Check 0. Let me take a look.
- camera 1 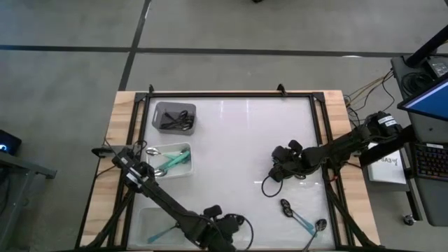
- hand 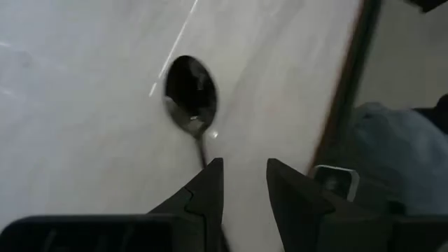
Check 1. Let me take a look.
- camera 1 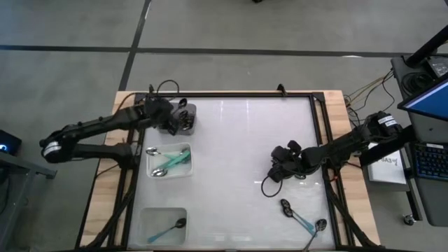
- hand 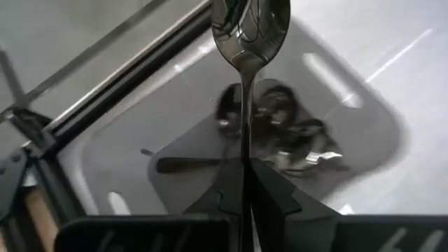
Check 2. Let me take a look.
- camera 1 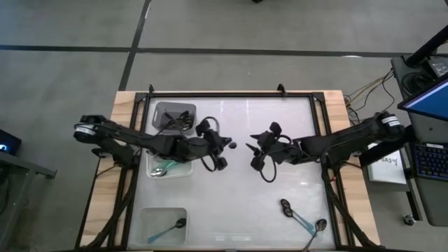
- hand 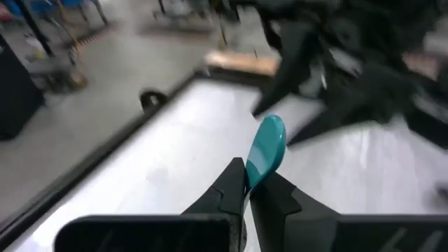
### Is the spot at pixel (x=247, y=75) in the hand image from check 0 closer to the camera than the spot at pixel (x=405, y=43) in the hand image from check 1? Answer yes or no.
Yes.

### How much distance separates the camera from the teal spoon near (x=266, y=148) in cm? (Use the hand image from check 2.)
Approximately 8.0 centimetres.

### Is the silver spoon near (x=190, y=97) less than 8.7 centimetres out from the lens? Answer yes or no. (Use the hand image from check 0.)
No.

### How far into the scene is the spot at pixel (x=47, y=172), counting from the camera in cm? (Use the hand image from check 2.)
Approximately 162.6 centimetres.

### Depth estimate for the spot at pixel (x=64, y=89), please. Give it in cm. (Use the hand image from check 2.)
Approximately 260.0 centimetres.

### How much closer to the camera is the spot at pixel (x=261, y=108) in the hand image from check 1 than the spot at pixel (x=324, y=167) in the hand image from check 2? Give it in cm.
15.6 centimetres.

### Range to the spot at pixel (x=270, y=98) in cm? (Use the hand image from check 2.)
Approximately 18.2 centimetres.

